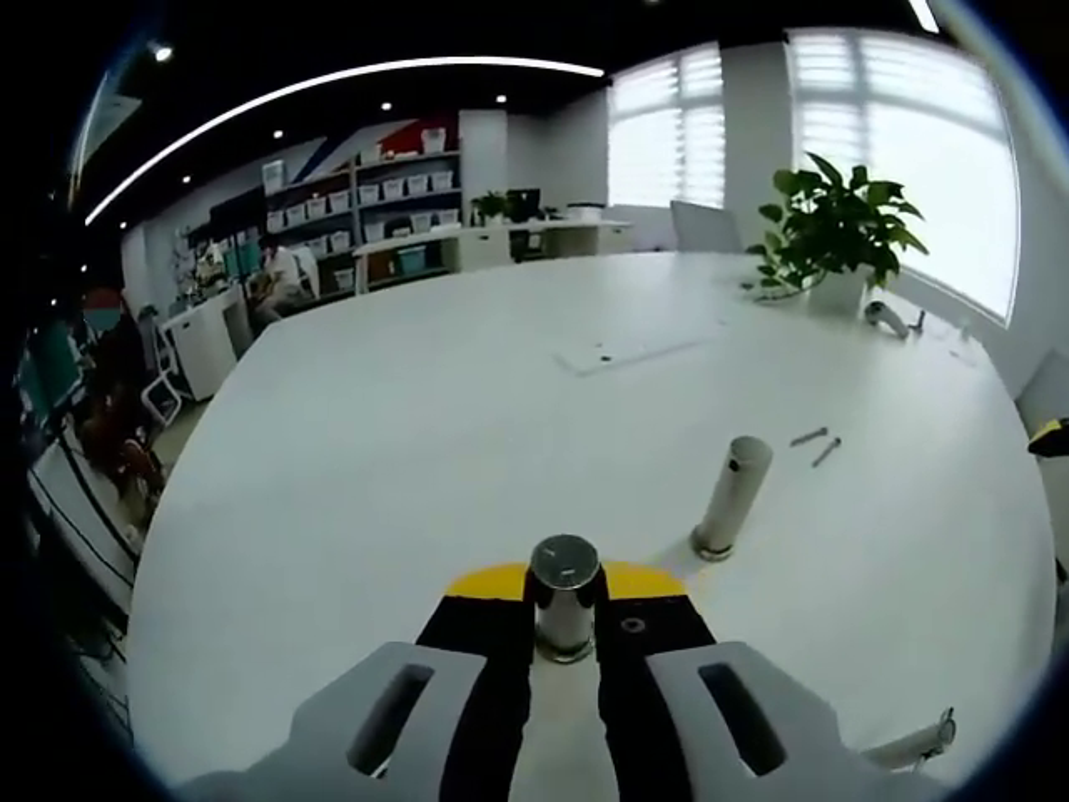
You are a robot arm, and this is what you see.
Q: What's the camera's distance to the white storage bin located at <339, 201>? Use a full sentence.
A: The white storage bin located at <339, 201> lies at roughly 3.369 m from the camera.
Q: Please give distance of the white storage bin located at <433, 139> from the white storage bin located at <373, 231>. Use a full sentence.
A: Between the white storage bin located at <433, 139> and the white storage bin located at <373, 231>, the distance is 1.478 m.
